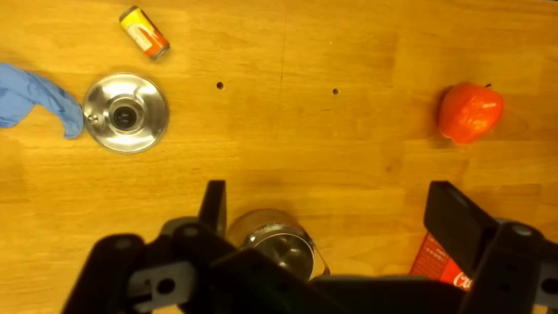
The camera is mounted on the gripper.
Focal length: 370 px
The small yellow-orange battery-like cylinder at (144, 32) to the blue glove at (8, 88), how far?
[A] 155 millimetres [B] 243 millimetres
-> [A]
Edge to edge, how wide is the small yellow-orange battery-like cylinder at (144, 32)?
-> 28 millimetres
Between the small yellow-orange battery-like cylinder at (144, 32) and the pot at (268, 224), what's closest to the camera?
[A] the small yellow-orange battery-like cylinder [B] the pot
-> [A]
